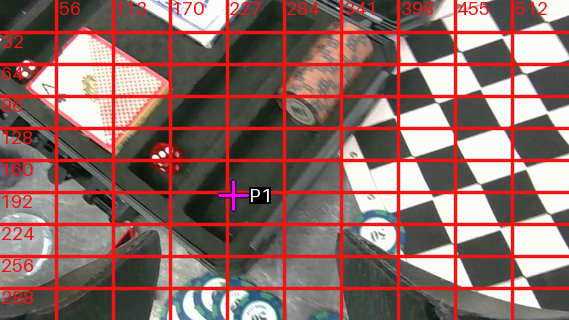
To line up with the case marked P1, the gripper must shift left.
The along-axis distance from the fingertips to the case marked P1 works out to 8.3 cm.
